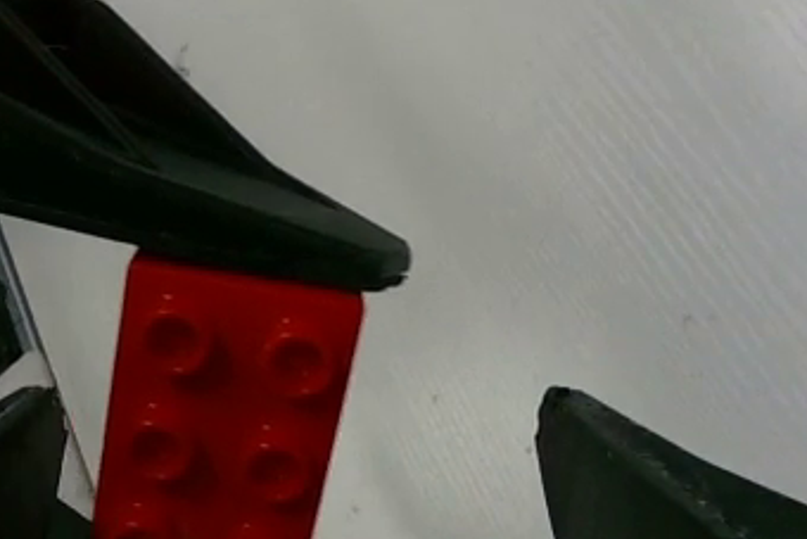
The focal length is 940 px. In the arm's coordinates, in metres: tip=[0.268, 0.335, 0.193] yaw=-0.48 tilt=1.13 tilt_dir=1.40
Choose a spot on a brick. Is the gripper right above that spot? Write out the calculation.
Brick: pixel (221, 471)
Going straight down, the gripper lands at: (296, 407)
Error right in the picture ≈ 0.001 m
Error up in the picture ≈ -0.009 m
Picture right, in the arm's axes = (cos(yaw), sin(yaw)) = (cos(-0.48), sin(-0.48)) = (0.887, -0.462)
Picture up, in the arm's axes = (-sin(yaw), cos(yaw)) = (0.462, 0.887)
Move = error right * picture right + error up * picture up = 0.001 * (0.887, -0.462) + (-0.009) * (0.462, 0.887) = (-0.003, -0.008) m
Target = tip + move = (0.268, 0.335) + (-0.003, -0.008) = (0.265, 0.327) m
Distance to move = sqrt((-0.003)^2 + (-0.008)^2) = 0.009 m
Lined up (within 0.02 m)? 0.009 < 0.02, so yes
